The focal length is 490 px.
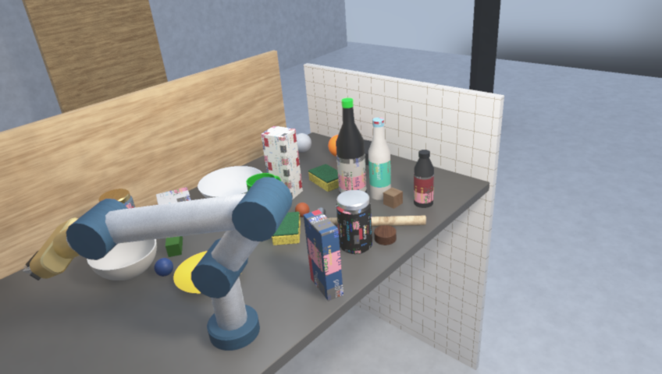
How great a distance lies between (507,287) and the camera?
7.177ft

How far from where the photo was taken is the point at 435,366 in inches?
72.25

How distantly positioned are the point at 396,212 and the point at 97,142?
89.3 centimetres

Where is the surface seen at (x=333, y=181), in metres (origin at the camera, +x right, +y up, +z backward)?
(0.008, 0.015, -1.460)

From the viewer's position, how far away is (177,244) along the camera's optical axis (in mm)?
1219

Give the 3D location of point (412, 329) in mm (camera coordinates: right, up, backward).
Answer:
(323, -568, -1961)

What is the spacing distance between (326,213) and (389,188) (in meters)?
0.191

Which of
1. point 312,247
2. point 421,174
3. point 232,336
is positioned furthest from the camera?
point 421,174

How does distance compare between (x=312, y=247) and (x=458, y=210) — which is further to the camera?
(x=458, y=210)

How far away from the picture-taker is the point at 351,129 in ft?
4.199

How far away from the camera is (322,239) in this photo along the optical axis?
97.0 cm

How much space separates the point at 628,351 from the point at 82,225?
1898mm

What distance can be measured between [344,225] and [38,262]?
0.617 meters

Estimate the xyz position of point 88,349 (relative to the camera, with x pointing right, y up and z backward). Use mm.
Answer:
(-477, -320, -974)

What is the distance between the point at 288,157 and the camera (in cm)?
138.1

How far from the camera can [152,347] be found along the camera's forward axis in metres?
0.965

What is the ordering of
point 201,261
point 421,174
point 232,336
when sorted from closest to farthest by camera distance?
point 201,261
point 232,336
point 421,174

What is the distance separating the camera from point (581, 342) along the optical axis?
188.4 cm

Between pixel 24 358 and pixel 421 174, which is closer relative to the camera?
pixel 24 358

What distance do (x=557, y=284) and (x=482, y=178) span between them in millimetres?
1017

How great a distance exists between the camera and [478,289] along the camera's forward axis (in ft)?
5.386

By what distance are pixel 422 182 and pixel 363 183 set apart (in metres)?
0.160

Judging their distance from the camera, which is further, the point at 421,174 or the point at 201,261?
the point at 421,174
